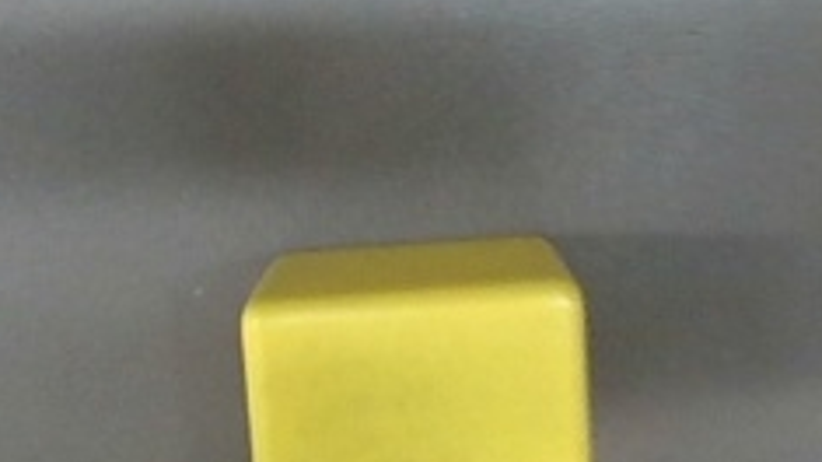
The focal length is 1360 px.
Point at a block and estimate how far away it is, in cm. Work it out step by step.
Position in the image: (417, 435)
Edges: (250, 443), (589, 421)
Apparent size = √((589 − 250)² + (443 − 421)²) = 340 px
Physical size ≈ 5.0 cm
Depth = focal length × physical size / apparent size = 1360 × 5.0 / 340 = 20.0 cm
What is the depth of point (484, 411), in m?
0.201
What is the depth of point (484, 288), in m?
0.200
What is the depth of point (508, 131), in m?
0.242
